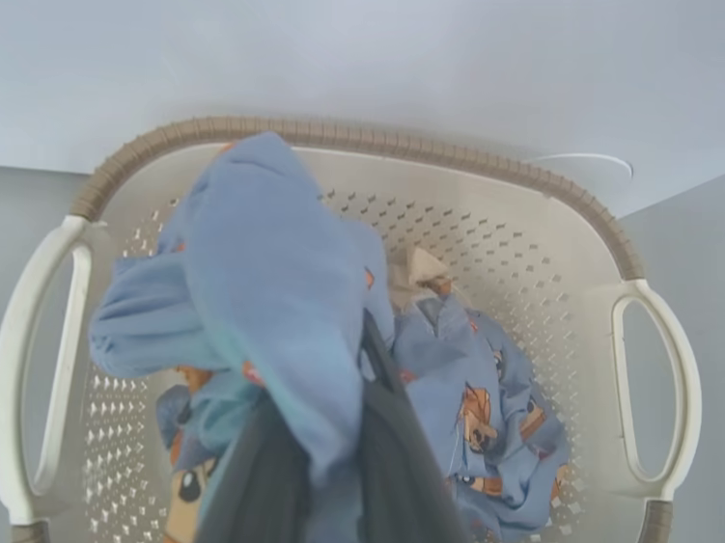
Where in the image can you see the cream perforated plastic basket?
(355,135)

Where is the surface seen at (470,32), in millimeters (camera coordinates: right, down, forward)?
(40, -88, 172)

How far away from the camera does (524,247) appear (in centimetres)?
29.4

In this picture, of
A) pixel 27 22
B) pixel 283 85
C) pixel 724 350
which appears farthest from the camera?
pixel 724 350

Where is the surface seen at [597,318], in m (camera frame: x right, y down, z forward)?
(0.130, 0.026, 0.272)

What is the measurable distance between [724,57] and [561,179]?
0.09m

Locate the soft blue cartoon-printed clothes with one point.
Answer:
(270, 284)

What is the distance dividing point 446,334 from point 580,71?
0.474 feet

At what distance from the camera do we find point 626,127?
0.811ft

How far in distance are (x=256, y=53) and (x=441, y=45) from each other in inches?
2.83

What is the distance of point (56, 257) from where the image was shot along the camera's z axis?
0.17 meters

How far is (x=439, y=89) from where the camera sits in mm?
208

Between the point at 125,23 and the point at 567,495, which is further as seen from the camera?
the point at 567,495

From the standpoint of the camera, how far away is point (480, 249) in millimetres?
313

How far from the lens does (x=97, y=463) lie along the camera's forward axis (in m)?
0.21

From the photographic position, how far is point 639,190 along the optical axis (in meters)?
0.34

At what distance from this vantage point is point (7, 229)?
0.28m

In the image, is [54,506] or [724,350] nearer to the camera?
[54,506]

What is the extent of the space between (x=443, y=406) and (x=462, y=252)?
0.11 m
